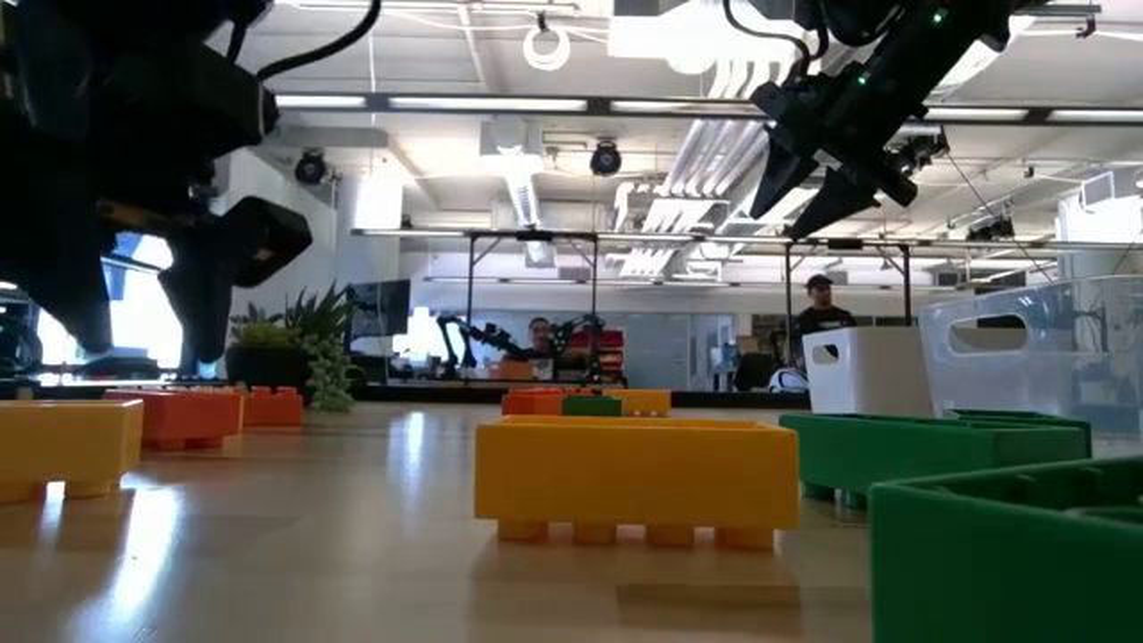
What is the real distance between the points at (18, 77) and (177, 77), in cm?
16.1
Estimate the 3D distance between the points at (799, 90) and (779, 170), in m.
0.074
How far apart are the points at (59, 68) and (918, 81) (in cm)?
54.0
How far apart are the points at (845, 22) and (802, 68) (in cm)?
4.6
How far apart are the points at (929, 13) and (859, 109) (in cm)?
7.7
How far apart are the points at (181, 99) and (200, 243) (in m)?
0.079
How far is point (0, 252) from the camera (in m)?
0.241
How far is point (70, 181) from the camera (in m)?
0.236
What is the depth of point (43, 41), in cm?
28.4
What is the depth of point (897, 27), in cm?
44.8
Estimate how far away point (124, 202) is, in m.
0.280
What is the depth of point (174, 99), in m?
0.254
